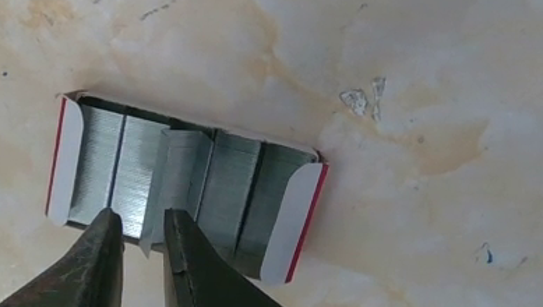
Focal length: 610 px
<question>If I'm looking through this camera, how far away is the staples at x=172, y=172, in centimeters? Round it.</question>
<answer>About 16 cm from the camera.</answer>
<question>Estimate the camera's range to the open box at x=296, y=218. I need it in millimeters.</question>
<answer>171 mm, roughly.</answer>
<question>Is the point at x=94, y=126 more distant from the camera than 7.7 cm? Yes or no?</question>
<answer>yes</answer>
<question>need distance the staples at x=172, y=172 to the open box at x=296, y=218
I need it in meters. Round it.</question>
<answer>It's about 0.04 m.</answer>
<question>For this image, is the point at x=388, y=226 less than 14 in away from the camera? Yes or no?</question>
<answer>yes</answer>
